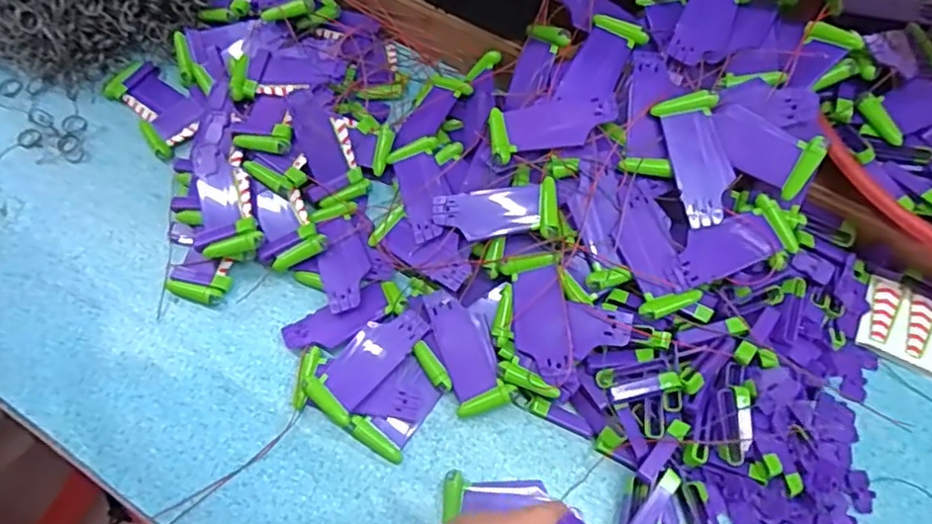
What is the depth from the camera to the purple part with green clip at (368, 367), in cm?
42.2
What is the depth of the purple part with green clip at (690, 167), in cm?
40.5
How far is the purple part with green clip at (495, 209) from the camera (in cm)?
42.6
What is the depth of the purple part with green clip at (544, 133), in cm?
42.9
